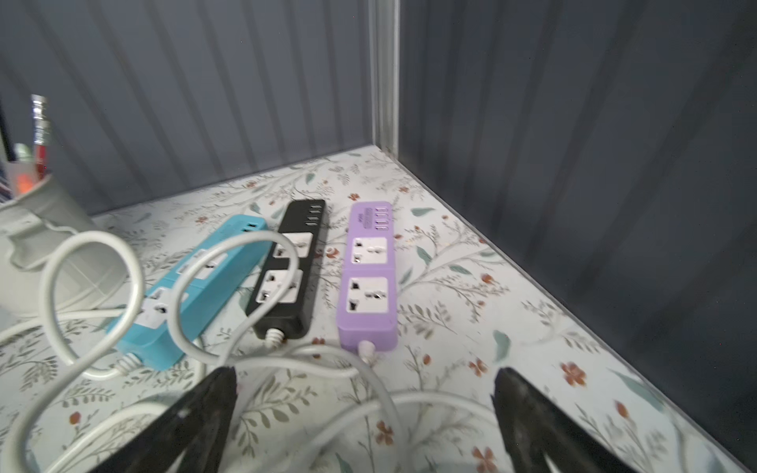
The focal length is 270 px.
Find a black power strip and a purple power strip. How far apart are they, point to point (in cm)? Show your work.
Black power strip: at (290, 316), depth ~ 21.5 cm
Purple power strip: at (366, 309), depth ~ 21.2 cm
Difference across the image ~ 6.2 cm
Depth difference = 21.5 - 21.2 = 0.3 cm
Straight-line distance = sqrt(difference across the image**2 + depth difference**2) = sqrt(6.2**2 + 0.3**2) = 6.2 cm
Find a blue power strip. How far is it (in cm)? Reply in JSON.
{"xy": [148, 340], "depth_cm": 19.4}
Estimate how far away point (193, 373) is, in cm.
21.5
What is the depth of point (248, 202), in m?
0.385
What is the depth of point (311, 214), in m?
0.309
